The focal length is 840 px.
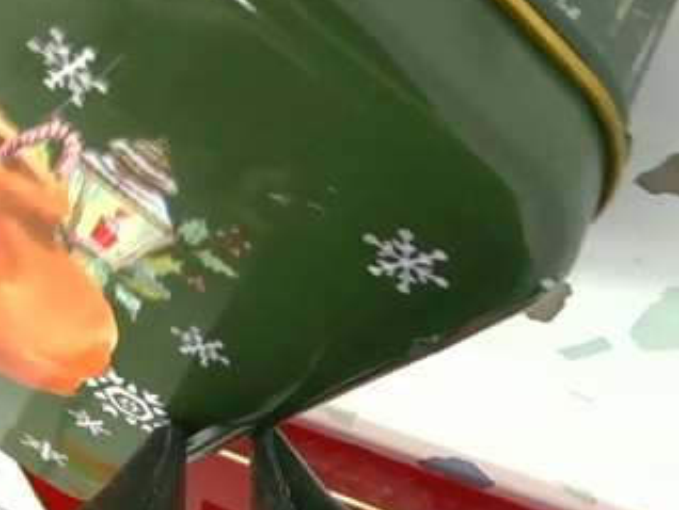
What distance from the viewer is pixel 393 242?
0.338 feet

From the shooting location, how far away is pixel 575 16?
0.097 m

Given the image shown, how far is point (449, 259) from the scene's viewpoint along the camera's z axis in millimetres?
102

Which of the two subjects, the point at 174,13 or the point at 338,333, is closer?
the point at 174,13

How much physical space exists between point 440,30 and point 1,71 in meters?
0.055

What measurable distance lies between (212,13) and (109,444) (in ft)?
0.332

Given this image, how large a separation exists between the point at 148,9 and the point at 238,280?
0.040 m

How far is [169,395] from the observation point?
142 mm

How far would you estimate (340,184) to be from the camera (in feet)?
0.326

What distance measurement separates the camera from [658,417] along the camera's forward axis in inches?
6.95

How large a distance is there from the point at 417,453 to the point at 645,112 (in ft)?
0.374

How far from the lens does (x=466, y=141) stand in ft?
0.299

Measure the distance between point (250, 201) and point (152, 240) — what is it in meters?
0.019

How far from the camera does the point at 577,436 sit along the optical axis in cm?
19.0

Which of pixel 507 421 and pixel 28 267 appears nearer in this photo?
pixel 28 267

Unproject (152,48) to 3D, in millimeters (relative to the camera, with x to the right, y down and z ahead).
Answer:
(-21, -23, 95)

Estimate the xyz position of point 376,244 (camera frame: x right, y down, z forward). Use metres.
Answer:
(0.004, -0.001, 0.104)

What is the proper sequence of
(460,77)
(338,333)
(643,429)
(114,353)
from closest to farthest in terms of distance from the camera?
(460,77), (338,333), (114,353), (643,429)

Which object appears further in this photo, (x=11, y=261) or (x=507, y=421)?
(x=507, y=421)

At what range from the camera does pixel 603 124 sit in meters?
0.099

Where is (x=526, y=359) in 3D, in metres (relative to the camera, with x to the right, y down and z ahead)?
(0.039, 0.022, 0.182)

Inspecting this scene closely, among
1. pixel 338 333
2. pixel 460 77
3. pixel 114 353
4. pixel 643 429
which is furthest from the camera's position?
pixel 643 429

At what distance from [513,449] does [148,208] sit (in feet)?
0.406
